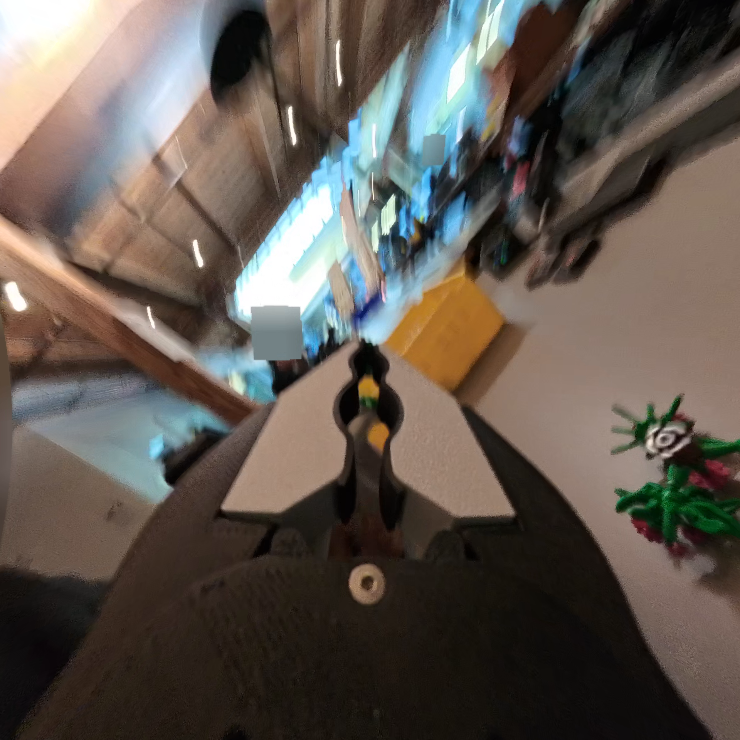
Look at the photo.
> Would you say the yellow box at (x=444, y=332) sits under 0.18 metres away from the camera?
No
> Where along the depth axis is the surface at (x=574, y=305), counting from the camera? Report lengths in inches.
About 13.5 inches
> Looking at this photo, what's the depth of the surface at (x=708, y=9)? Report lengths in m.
About 1.054 metres
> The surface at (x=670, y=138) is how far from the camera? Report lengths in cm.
About 38.7 centimetres
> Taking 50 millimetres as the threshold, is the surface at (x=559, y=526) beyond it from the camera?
Yes
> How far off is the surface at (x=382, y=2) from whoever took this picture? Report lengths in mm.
About 4570 millimetres
